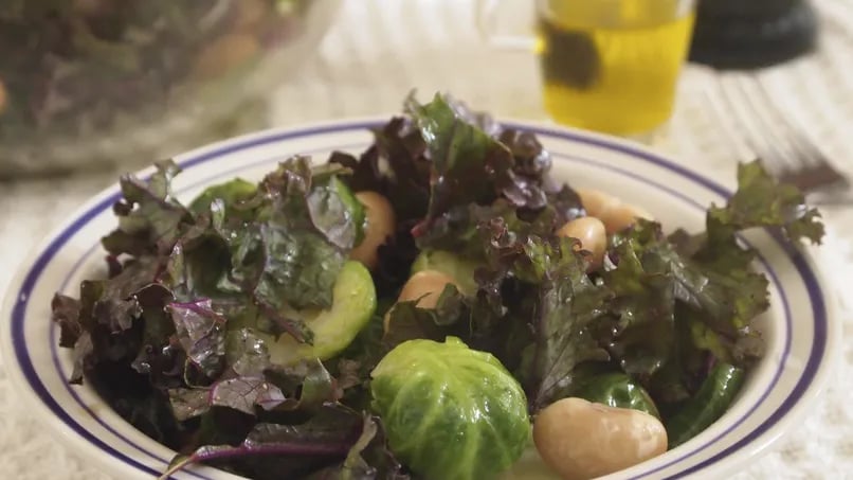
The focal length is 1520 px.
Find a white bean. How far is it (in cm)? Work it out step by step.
Position in the image: (611, 210)
Opposite edges: (578, 195), (651, 219)
Size in the image = sqrt((651 - 578)^2 + (219 - 195)^2) = 77 px
Real size: about 2.1 cm
Distance from the camera = focal length * real size / size in the image = 1520 * 2.1 / 77 = 41.5 cm
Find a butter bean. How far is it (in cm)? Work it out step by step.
Position in the image: (422, 290)
Opposite edges: (384, 318), (448, 274)
Size in the image = sqrt((448 - 384)^2 + (318 - 274)^2) = 78 px
Real size: about 1.9 cm
Distance from the camera = focal length * real size / size in the image = 1520 * 1.9 / 78 = 37.0 cm
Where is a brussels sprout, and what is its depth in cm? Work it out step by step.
Position in the image: (330, 319)
Opposite edges: (279, 363), (373, 281)
Size in the image = sqrt((373 - 279)^2 + (363 - 281)^2) = 125 px
Real size: about 3.1 cm
Distance from the camera = focal length * real size / size in the image = 1520 * 3.1 / 125 = 37.7 cm
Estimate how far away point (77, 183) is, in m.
0.544
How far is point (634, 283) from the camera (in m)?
0.372
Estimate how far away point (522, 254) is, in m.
0.368
